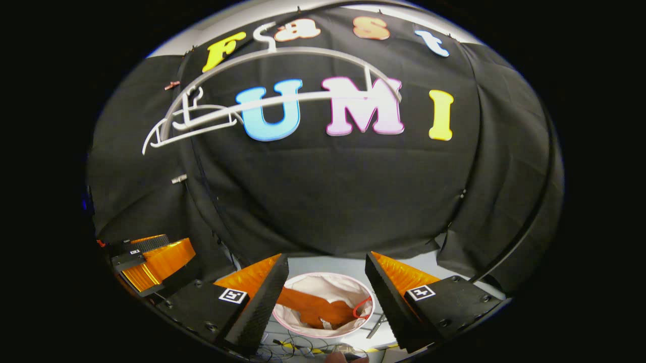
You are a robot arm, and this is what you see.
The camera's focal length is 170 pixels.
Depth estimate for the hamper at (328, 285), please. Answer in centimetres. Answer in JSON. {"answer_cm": 51.5}
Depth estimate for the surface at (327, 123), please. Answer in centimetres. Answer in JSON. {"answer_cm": 64.0}
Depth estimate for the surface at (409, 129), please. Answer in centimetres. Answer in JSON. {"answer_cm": 62.2}
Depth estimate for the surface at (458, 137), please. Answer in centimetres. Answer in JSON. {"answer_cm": 59.6}
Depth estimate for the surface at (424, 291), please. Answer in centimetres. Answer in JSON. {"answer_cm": 5.8}
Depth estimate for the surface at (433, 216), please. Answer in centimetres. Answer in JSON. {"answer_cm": 84.7}
